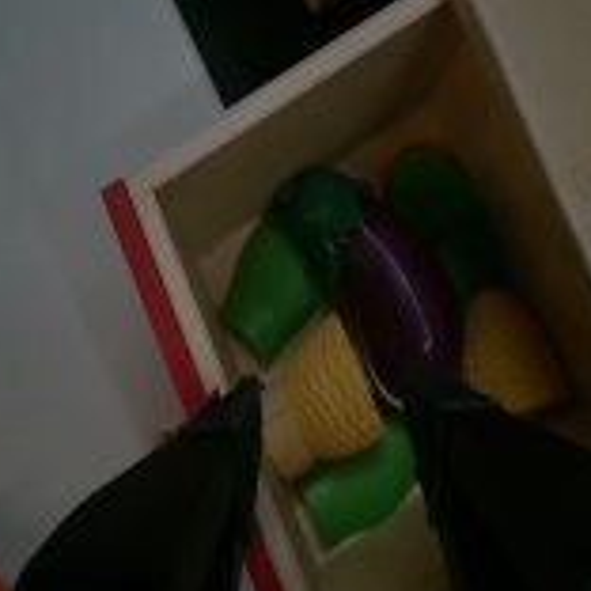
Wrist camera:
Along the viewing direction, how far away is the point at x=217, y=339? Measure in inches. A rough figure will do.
7 in
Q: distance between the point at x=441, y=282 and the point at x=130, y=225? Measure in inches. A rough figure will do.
5 in
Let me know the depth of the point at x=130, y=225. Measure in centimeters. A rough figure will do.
16 cm
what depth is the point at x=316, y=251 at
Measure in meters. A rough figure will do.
0.22 m
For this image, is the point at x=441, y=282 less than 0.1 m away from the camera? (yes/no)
No
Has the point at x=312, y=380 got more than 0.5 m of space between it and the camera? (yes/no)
No
